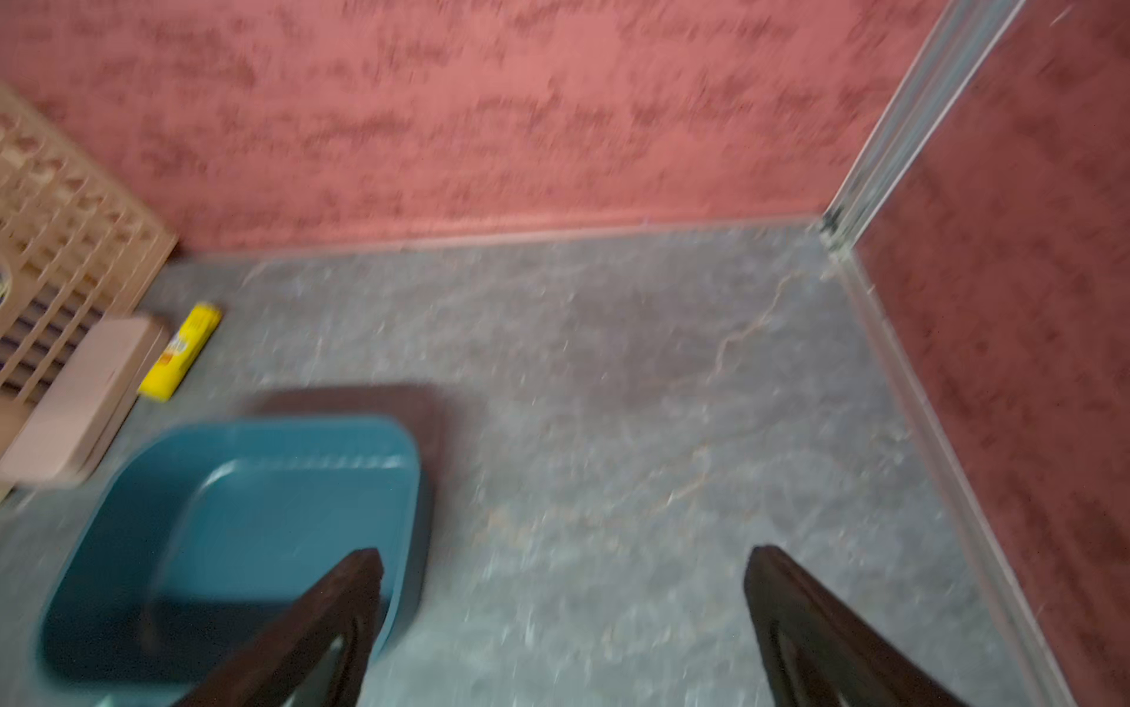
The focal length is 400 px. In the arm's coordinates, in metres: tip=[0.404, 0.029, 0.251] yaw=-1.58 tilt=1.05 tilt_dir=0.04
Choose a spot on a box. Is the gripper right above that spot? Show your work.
Box: pixel (263, 501)
Going straight down, the gripper lands at: (590, 610)
Gap right in the picture ≈ -0.282 m
Gap up in the picture ≈ 0.074 m
Picture right, in the arm's axes = (cos(yaw), sin(yaw)) = (cos(-1.58), sin(-1.58)) = (-0.009, -1.000)
Picture up, in the arm's axes = (-sin(yaw), cos(yaw)) = (1.000, -0.009)
Move = gap right × picture right + gap up × picture up = -0.282 × (-0.009, -1.000) + 0.074 × (1.000, -0.009) = (0.077, 0.281) m
New position = tip + move = (0.404, 0.029) + (0.077, 0.281) = (0.481, 0.310) m
Length of the move = √(0.077² + 0.281²) = 0.291 m
Lined up (within 0.02 m)? 0.291 ≥ 0.02, so no
